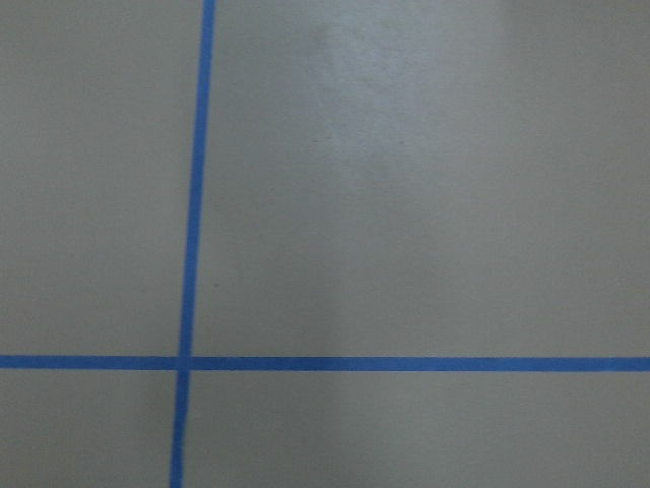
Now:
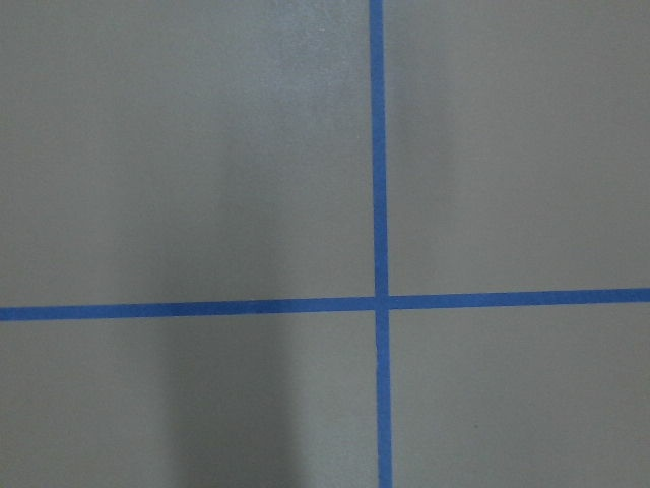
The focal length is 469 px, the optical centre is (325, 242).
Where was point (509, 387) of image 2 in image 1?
out of view
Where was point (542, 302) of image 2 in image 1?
out of view
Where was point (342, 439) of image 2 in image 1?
out of view
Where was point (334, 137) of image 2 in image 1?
out of view
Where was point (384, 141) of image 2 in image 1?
out of view
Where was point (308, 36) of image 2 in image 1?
out of view
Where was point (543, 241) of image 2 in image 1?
out of view
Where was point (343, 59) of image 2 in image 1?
out of view
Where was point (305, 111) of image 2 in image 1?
out of view
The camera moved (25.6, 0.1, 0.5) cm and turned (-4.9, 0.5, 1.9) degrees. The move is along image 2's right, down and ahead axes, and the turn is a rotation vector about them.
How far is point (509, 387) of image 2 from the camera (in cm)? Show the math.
Match in image 1: out of view, so can't triangulate
Depth ≈ 33.1 cm
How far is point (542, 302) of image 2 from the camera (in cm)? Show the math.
Match in image 1: out of view, so can't triangulate
Depth ≈ 33.3 cm
